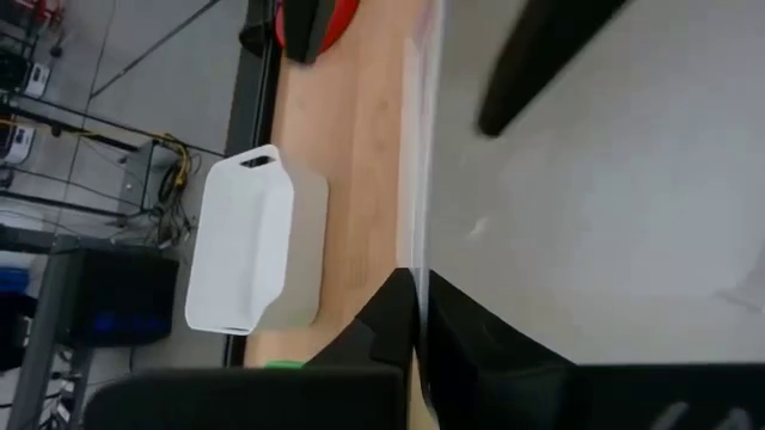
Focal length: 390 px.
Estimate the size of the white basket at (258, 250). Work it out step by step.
Physical size ≈ 21.7 cm
Edges: (248, 333), (273, 145)
Size in the image = √((273 - 248)² + (333 - 145)²) = 190 px
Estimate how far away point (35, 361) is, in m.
1.769
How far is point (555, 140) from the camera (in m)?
0.167
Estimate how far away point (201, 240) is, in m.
0.451
